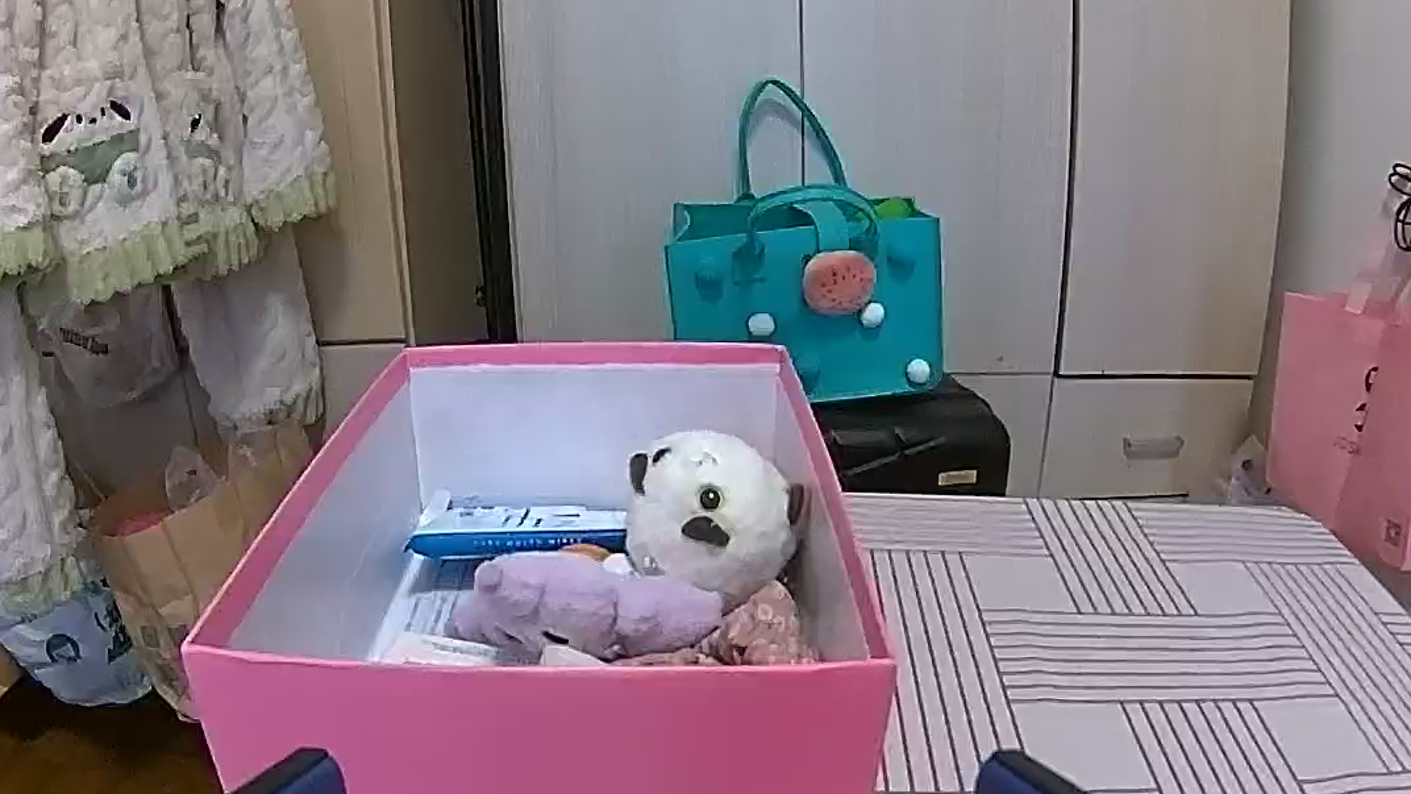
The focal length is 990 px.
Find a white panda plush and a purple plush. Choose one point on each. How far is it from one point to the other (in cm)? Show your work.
White panda plush: pixel (711, 516), depth ≈ 40.3 cm
Purple plush: pixel (528, 599), depth ≈ 36.9 cm
Offset across the image ≈ 7.8 cm
Depth offset = 40.3 − 36.9 = 3.4 cm
Total distance = √(offset across the image² + depth offset²) = √(7.8² + 3.4²) = 8.5 cm
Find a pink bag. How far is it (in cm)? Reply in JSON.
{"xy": [1369, 368], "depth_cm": 89.0}
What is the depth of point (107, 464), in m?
1.411
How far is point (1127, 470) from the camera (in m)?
1.312
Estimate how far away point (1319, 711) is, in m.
0.387
